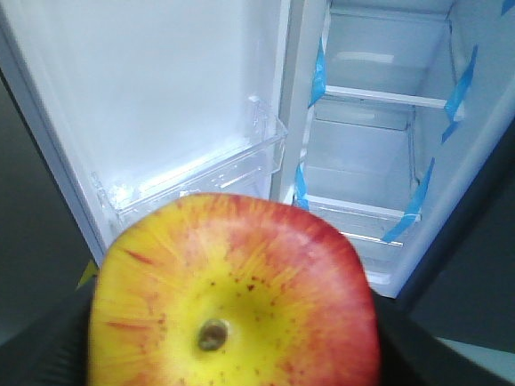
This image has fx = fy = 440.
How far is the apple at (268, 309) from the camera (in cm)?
8.9
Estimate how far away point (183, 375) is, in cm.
8.5
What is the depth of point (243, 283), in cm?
9.1
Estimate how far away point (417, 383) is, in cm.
7.3
